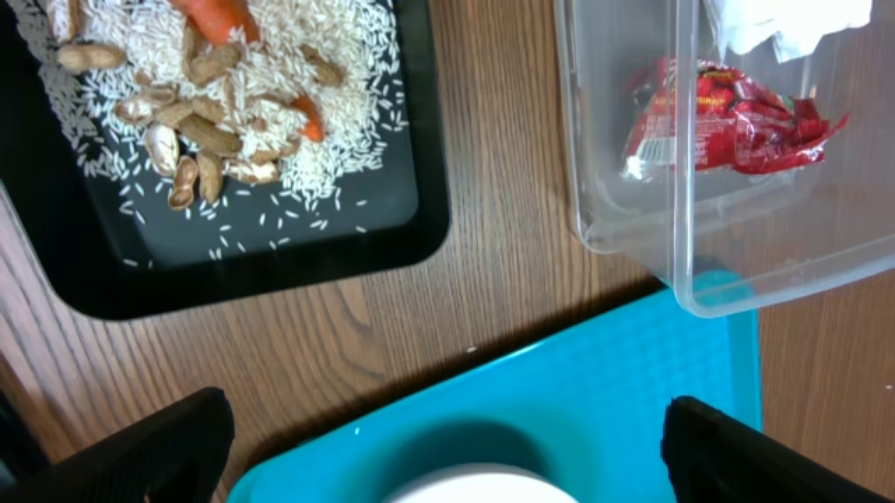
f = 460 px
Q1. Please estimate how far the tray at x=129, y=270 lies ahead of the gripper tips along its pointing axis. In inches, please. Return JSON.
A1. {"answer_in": 5.7}

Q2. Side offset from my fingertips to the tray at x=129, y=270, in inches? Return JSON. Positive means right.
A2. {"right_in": -6.8}

